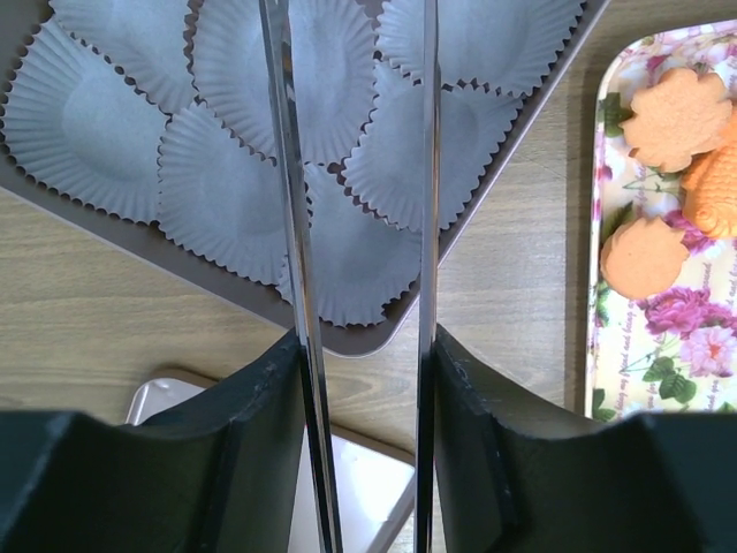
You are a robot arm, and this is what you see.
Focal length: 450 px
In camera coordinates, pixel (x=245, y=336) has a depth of 0.256 m.
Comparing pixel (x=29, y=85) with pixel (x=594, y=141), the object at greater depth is pixel (x=594, y=141).
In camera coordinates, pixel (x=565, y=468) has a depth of 0.046 m.
